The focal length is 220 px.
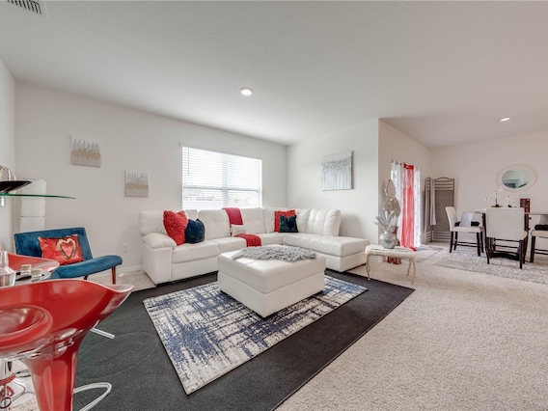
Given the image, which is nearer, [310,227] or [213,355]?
[213,355]

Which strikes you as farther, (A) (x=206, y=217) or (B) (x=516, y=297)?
(A) (x=206, y=217)

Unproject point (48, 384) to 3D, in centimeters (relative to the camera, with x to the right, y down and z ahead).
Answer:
(-79, 63, 82)

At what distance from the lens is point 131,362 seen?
1.55 meters

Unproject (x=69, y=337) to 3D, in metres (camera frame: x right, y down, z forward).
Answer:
(-0.69, 0.45, 0.79)

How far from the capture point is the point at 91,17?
6.00 ft

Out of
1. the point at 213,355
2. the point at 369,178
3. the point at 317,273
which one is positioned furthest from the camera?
the point at 369,178

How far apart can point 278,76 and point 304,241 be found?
2.49 metres

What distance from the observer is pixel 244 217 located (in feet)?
14.2

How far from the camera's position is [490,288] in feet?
8.37

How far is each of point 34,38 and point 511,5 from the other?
3879mm

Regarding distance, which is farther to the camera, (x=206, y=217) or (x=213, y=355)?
(x=206, y=217)

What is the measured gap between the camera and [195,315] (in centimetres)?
213

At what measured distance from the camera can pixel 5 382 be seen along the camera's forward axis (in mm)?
1149

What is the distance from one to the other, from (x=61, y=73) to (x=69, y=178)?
127 cm

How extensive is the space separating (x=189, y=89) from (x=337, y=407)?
3382 mm

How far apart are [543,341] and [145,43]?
4.14 m

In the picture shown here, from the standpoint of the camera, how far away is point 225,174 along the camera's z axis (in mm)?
4600

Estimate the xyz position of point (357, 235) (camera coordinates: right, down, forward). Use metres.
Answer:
(1.58, 0.57, 4.02)

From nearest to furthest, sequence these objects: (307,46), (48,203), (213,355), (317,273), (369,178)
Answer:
(213,355) < (307,46) < (317,273) < (48,203) < (369,178)

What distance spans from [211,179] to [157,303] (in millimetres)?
2543

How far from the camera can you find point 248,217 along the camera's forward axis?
14.3 ft

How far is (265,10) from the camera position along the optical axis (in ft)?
5.46
